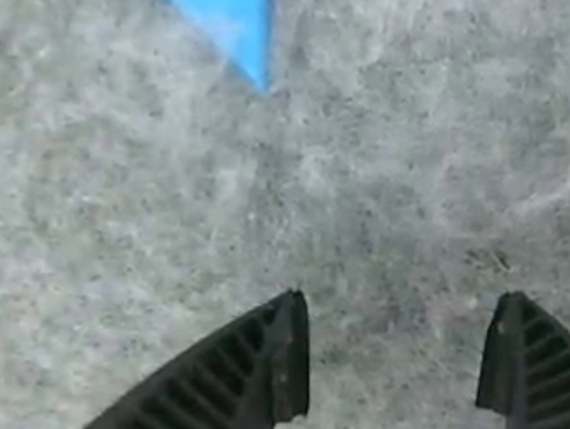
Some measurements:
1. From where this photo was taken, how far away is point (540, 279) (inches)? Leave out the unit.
5.8
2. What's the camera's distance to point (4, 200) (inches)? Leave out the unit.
5.7
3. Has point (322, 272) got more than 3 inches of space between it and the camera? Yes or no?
Yes
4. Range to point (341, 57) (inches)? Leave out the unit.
5.6
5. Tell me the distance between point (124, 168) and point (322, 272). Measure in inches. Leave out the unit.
1.6
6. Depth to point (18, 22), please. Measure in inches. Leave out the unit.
5.5
